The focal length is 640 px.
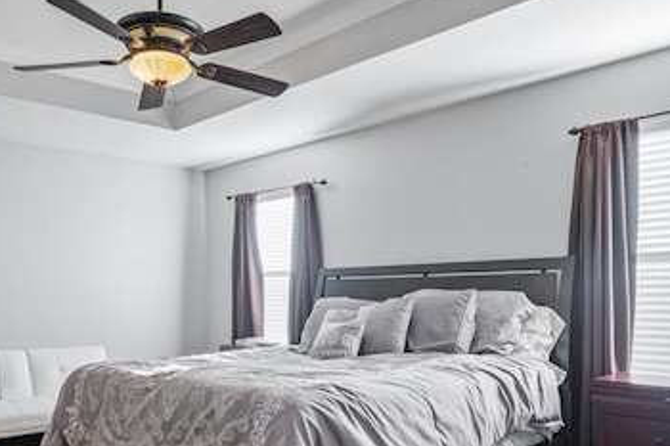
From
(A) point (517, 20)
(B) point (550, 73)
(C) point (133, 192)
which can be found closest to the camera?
(A) point (517, 20)

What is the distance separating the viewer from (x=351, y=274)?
206 inches

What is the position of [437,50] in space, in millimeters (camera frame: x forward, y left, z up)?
(3814, -555, 955)

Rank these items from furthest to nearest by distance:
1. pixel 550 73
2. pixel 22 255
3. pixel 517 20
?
pixel 22 255
pixel 550 73
pixel 517 20

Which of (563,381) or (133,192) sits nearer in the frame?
(563,381)

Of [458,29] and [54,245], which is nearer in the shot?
[458,29]

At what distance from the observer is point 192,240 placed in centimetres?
677

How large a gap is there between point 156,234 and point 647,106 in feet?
14.6

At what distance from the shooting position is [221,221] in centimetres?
669

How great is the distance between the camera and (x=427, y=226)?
4.89 m

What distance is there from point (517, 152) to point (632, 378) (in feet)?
5.46

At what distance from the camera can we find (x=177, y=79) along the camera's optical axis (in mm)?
3124

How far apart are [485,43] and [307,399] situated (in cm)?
231

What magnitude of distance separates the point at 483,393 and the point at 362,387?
0.77 metres

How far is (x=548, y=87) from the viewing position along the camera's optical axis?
4396 millimetres

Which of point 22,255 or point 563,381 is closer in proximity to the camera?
point 563,381

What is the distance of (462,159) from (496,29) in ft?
4.32

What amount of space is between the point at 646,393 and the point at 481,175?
1902mm

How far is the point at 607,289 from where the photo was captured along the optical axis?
3.84 metres

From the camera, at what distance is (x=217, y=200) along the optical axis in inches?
266

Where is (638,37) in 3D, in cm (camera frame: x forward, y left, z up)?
(375, -159, 97)

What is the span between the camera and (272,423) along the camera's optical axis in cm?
231

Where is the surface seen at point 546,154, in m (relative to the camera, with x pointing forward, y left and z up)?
(4.35, -1.33, 0.42)
